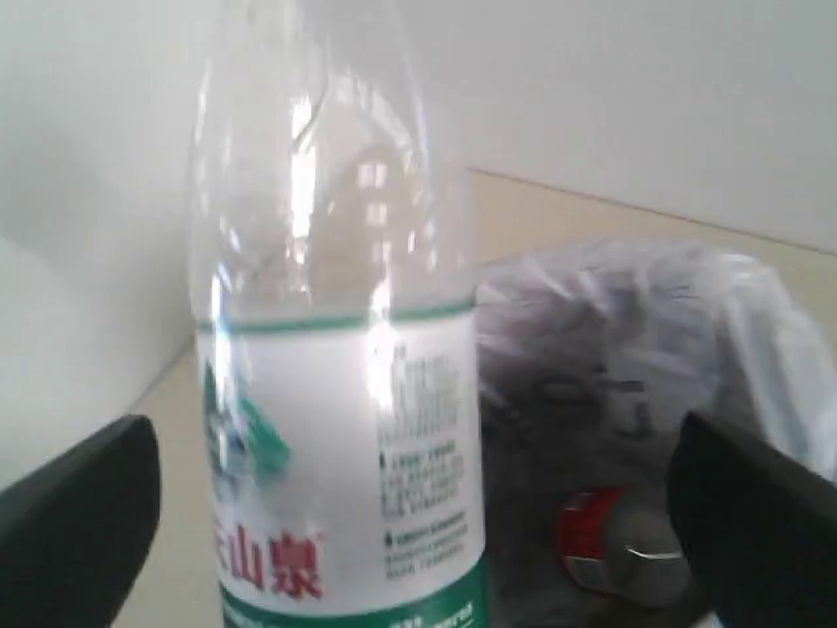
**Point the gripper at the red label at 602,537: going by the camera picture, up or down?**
Down

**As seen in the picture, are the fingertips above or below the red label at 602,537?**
Above

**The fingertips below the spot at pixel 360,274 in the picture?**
Yes

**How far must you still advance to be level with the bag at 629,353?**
8.2 in

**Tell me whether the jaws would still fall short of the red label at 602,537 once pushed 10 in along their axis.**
No

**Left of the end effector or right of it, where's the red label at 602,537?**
Right

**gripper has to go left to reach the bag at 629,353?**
No

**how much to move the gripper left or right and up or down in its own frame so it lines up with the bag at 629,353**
Right: 4.6 in; down: 3.2 in

